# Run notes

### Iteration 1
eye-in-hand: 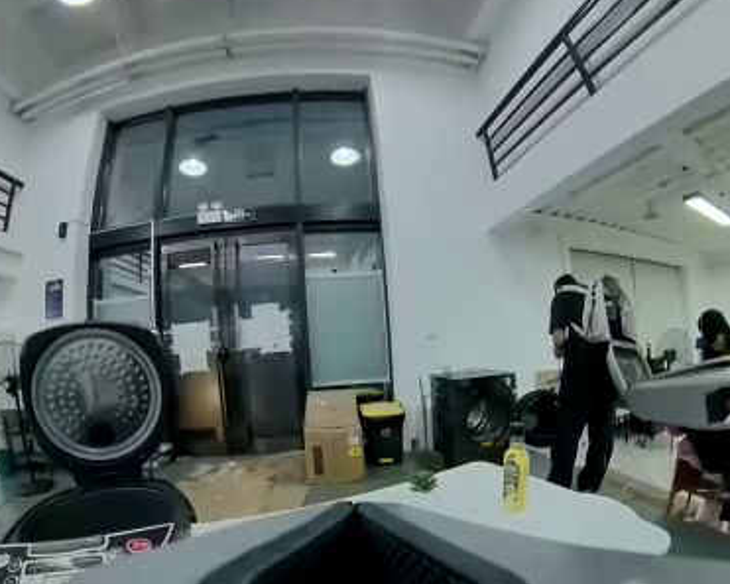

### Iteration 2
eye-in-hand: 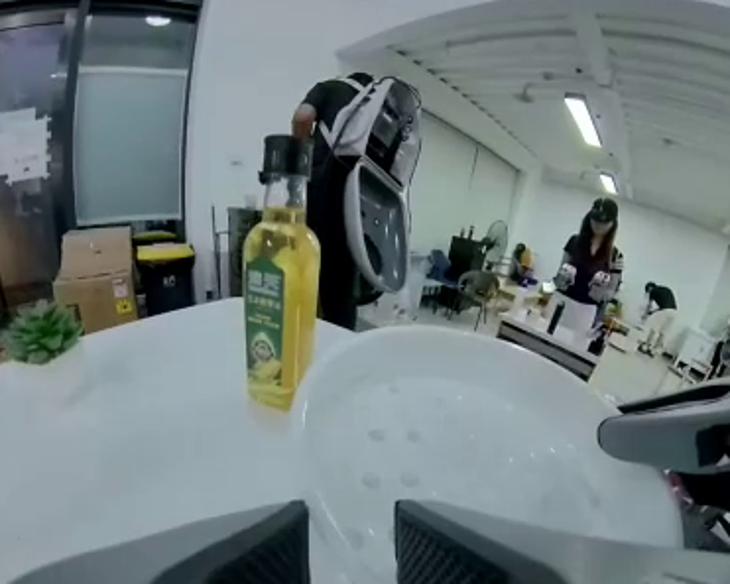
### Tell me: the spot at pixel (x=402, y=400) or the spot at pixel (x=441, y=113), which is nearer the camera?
the spot at pixel (x=402, y=400)

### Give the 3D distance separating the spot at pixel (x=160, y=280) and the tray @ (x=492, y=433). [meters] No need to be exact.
~2.3 metres

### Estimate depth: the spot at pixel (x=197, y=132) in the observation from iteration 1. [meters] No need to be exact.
~3.4 metres

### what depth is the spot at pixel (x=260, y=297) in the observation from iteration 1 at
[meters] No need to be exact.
~3.1 metres

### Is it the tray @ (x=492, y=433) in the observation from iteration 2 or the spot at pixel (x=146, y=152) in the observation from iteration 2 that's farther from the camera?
the spot at pixel (x=146, y=152) in the observation from iteration 2

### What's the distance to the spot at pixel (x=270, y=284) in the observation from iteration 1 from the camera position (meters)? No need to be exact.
~3.1 metres

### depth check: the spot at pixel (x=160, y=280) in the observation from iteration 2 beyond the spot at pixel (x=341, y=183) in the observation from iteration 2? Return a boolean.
true

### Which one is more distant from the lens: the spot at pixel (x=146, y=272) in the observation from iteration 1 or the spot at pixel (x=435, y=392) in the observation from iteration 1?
the spot at pixel (x=146, y=272) in the observation from iteration 1

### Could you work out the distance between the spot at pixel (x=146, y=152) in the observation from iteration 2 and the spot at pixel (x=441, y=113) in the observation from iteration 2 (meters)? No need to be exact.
~3.3 metres

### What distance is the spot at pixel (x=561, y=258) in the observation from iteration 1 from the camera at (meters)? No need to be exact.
~3.5 metres

